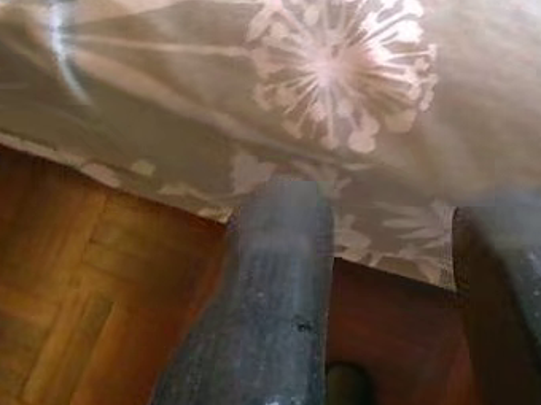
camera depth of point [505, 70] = 26.2 centimetres
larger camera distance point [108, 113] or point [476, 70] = Point [108, 113]
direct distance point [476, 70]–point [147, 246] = 51.7 centimetres
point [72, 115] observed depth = 35.6 centimetres
